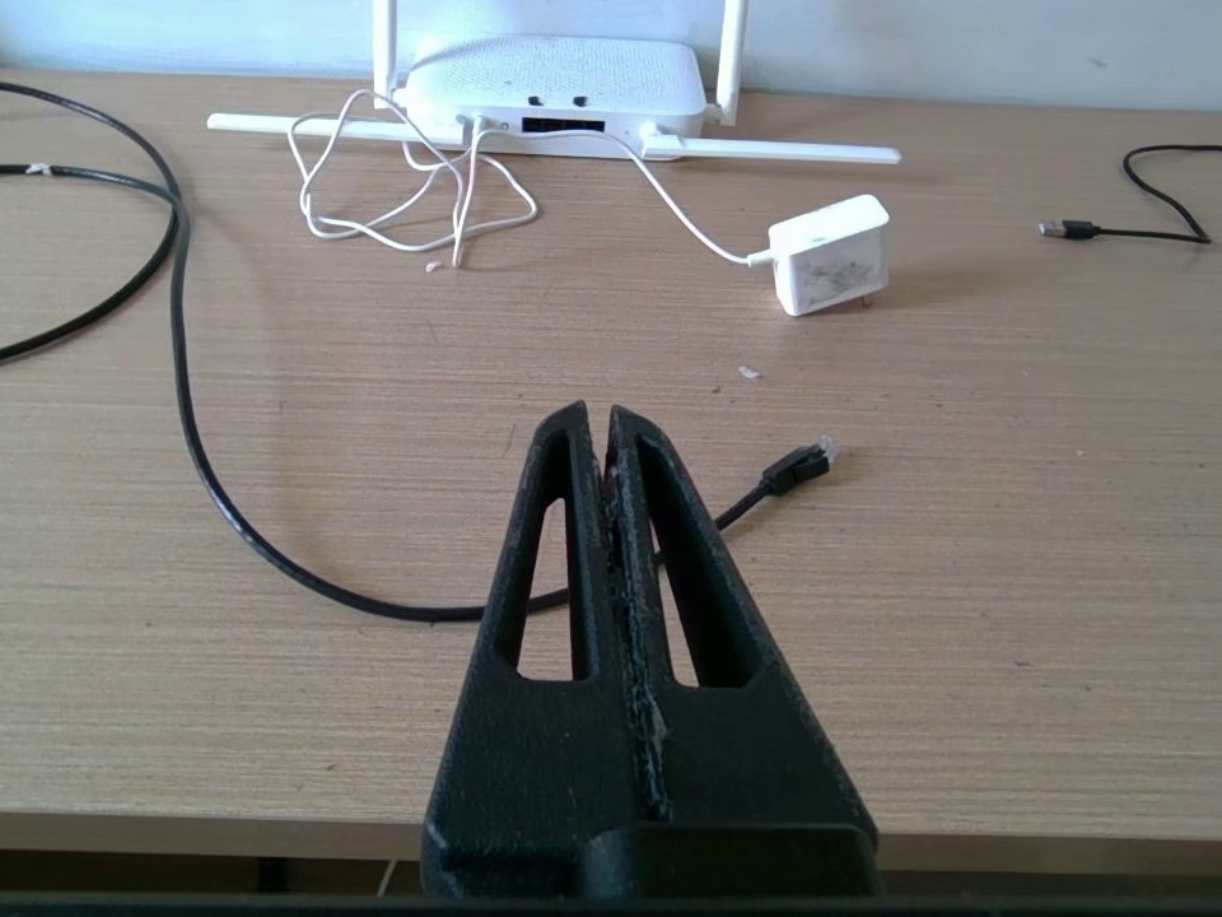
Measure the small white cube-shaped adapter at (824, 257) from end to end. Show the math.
Real size ≈ 5.7 cm
Opposite edges: (776, 274), (883, 238)
Apparent size = √((883 − 776)² + (274 − 238)²) = 113 px
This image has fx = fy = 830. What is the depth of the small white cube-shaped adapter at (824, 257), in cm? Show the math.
Distance from the camera = focal length × real size ÷ apparent size = 830 × 5.7 ÷ 113 = 41.9 cm
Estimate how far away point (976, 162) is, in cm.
58.0
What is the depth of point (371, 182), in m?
0.527
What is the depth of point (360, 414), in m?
0.393
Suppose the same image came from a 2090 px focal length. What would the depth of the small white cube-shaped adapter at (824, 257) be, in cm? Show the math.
Distance from the camera = focal length × real size ÷ apparent size = 2090 × 5.7 ÷ 113 = 105.4 cm
